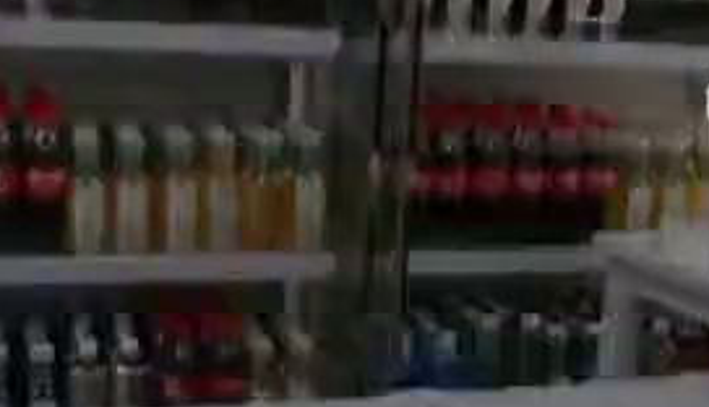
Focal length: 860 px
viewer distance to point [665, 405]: 71 centimetres.
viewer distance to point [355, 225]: 138 centimetres.
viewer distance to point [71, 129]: 133 centimetres.
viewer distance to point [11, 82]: 153 centimetres.
